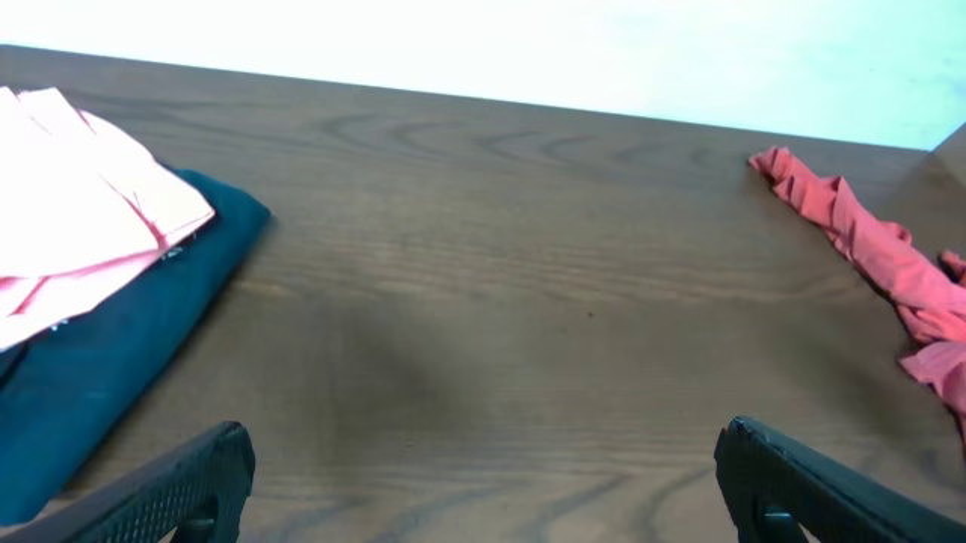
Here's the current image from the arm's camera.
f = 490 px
sideways offset the pink cloth at (98, 210) vs gripper
Roughly is fine.
left 0.25 m
Robot, how far forward along the tool axis is the pink cloth at (98, 210) from your fingertips? Roughly is fine.
around 0.23 m
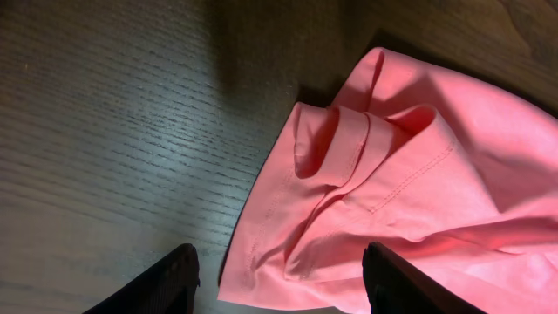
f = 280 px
sideways offset the pink cloth at (413, 168) vs gripper
Roughly is fine.
right 0.07 m
Robot, how far forward along the tool axis is the pink cloth at (413, 168) from your fingertips? Roughly is fine.
around 0.06 m
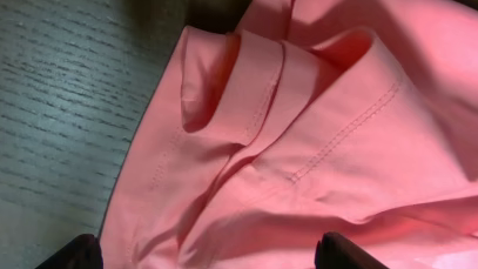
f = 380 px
sideways offset the pink cloth at (369, 119) vs gripper
Roughly is fine.
right 0.06 m
Robot, how far forward along the tool axis is the pink cloth at (369, 119) from your fingertips? Roughly is fine.
around 0.06 m
